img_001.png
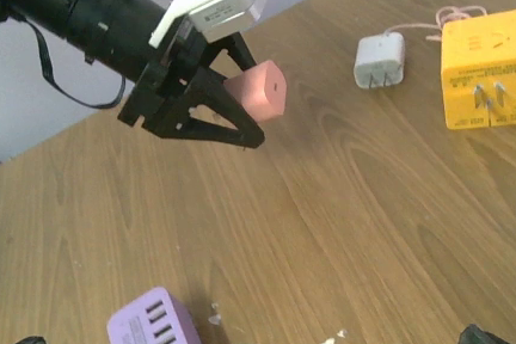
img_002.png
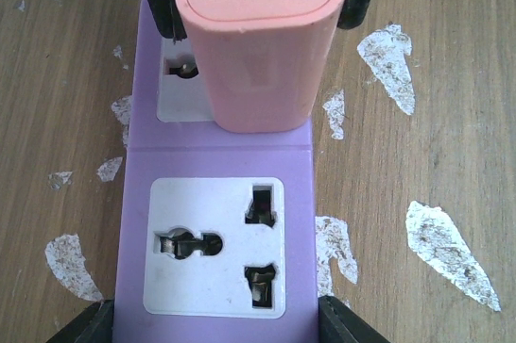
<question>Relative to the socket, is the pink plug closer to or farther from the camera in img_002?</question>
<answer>Closer.</answer>
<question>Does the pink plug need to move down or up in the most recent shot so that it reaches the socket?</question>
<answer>Down.</answer>
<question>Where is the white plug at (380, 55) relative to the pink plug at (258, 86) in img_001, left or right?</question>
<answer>Right.</answer>
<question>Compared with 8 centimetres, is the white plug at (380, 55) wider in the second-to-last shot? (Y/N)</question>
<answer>N.</answer>
